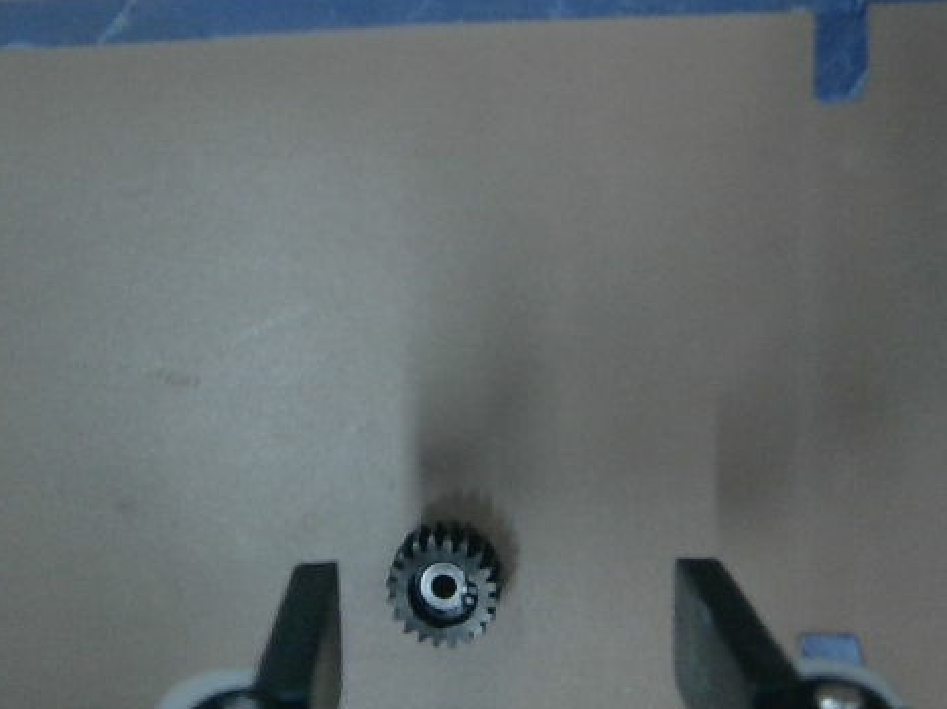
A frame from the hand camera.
1. Say the depth of the small black bearing gear. (in centimetres)
18.4 centimetres
2. What's the sideways correction so the jaws line up with the small black bearing gear? (in centimetres)
left: 1.0 centimetres
